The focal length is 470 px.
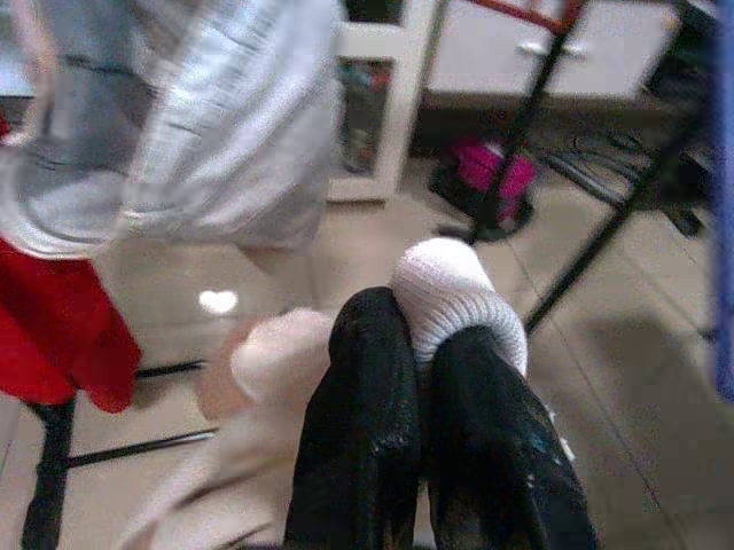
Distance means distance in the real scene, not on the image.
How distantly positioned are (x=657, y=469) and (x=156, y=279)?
1071 mm

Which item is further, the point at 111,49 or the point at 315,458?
the point at 111,49

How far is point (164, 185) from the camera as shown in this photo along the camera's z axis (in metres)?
0.297

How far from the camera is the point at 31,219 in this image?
1.033 ft

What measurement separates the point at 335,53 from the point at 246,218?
13.5cm

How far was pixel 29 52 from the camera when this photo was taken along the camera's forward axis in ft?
1.038

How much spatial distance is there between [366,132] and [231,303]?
0.474 m

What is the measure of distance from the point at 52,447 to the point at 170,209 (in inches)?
24.76

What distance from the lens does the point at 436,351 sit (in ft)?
0.241

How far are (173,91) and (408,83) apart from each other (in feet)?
2.488

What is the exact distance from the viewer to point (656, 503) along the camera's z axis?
2.829 feet

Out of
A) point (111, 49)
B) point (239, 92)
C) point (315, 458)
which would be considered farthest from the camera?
point (111, 49)

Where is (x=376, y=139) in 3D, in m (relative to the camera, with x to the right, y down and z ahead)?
(0.015, -0.303, 1.049)

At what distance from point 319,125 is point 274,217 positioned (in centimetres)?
8.6

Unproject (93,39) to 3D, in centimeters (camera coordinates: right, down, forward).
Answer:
(-23.4, -19.8, 39.2)

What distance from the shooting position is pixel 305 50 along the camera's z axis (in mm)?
293

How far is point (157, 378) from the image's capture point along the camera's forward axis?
2.779 feet

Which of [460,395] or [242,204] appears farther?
[242,204]

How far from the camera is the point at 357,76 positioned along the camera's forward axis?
0.929 m

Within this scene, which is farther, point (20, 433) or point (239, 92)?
point (20, 433)

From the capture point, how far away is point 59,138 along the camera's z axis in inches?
13.72

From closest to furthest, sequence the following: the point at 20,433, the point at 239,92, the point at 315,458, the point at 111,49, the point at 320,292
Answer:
the point at 315,458
the point at 239,92
the point at 111,49
the point at 20,433
the point at 320,292

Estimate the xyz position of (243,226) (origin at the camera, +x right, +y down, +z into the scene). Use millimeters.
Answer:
(-98, -37, 363)
